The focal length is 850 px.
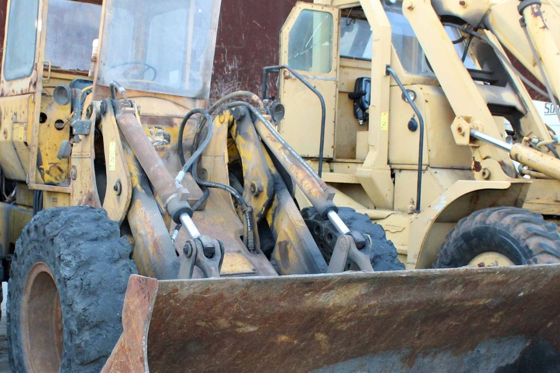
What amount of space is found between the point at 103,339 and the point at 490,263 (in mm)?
2830

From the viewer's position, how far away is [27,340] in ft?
13.3

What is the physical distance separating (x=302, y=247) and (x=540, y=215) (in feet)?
7.07

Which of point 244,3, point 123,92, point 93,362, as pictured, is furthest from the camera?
point 244,3

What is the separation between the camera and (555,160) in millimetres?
5750

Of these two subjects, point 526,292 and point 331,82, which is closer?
point 526,292

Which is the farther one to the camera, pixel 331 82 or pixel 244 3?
pixel 244 3

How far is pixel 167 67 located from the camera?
4.70 m

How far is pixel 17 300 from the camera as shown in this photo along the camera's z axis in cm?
411

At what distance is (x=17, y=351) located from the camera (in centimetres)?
409

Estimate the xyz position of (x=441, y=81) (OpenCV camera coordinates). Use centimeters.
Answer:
(116, -75, 634)

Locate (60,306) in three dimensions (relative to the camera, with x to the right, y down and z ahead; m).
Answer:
(-1.04, 0.57, 3.95)

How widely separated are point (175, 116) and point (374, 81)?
7.78ft

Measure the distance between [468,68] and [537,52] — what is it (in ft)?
2.42

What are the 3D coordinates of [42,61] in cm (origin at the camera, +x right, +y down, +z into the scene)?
(-140, -74, 498)

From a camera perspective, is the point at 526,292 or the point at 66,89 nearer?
the point at 526,292

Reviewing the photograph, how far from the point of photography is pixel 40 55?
16.3ft

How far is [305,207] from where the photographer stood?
13.9ft

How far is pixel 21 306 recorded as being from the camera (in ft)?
13.4

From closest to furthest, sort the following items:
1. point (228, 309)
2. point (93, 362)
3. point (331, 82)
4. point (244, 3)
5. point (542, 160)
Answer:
point (228, 309) < point (93, 362) < point (542, 160) < point (331, 82) < point (244, 3)

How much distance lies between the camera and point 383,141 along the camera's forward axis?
21.5 ft

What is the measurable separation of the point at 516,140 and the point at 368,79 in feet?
4.08

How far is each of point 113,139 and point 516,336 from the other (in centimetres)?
208
